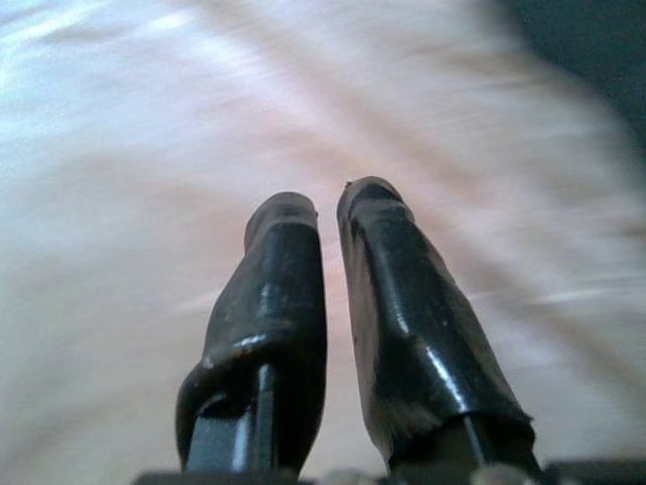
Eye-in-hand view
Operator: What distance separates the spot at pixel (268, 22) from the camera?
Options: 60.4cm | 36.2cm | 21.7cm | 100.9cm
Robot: 21.7cm
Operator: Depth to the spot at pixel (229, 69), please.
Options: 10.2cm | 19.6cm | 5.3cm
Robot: 19.6cm
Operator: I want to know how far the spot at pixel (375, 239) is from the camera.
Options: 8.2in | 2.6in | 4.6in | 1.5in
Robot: 2.6in
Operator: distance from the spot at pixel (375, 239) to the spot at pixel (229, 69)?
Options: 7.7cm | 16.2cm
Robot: 16.2cm
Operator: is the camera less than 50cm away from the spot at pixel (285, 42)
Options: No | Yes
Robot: Yes
